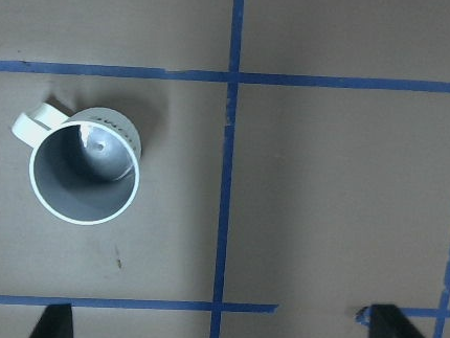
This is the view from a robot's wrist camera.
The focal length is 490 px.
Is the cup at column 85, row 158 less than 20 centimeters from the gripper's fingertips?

No.

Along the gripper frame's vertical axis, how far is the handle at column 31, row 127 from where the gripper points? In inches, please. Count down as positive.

-1.8

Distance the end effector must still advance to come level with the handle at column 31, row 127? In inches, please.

8.6

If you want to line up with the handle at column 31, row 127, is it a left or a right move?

left

